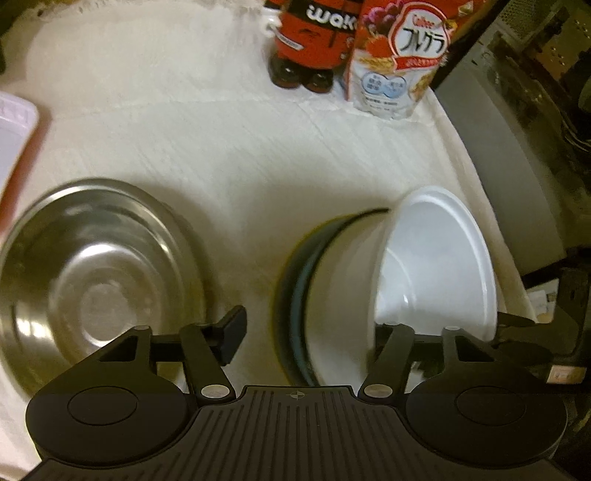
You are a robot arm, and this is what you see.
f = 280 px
whats closer to the camera the cereal bag seen at 399,63 or the steel bowl seen at 96,266
Answer:
steel bowl
Check whether the distance from the camera to the cloth-covered table seen at 229,155 exceeds 0.12 m.
Answer:
Yes.
From where this photo was taken, how far away is the red figurine seen at 310,41 in meters? Just the number.
Answer:
0.247
Give me the range from the camera to the white bowl seen at 436,266. (in meters) Just the number.
Answer:
0.177
Which object, the surface at 485,56 or the surface at 146,250, has more distance to the camera?
Answer:
surface at 485,56
What depth would a depth sensor at the camera report for the surface at 102,357 in meters? Just the number.
Answer:
0.066
